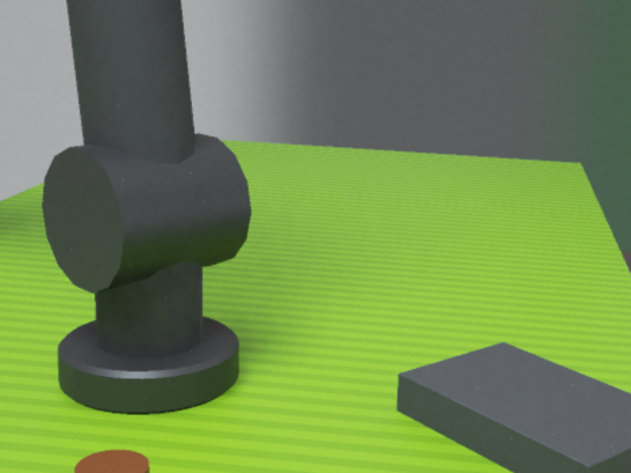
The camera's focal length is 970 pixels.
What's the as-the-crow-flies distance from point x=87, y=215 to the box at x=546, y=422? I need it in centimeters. 36.2
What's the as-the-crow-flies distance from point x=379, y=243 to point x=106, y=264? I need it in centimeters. 56.7
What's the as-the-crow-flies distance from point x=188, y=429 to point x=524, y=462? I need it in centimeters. 24.5
